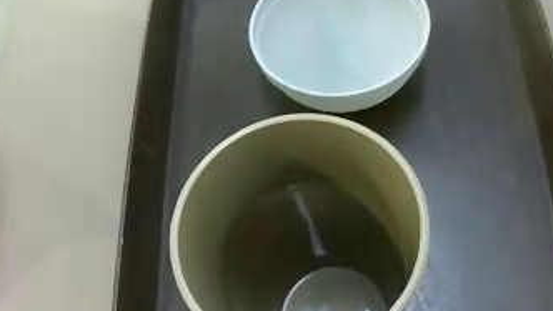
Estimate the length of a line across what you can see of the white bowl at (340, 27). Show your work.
Actual size ≈ 11.5 cm
Edge pixels: (249, 35), (427, 35)
Size in pixels = 427 − 249 = 178 px
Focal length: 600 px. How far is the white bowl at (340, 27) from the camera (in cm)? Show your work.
Distance = focal length × actual size / size in pixels = 600 × 11.5 / 178 = 38.8 cm
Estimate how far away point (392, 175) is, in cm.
21.5
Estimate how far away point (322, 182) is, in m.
0.258
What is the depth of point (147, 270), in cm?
36.4
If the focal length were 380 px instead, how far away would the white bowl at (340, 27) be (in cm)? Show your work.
Distance = focal length × actual size / size in pixels = 380 × 11.5 / 178 = 24.6 cm
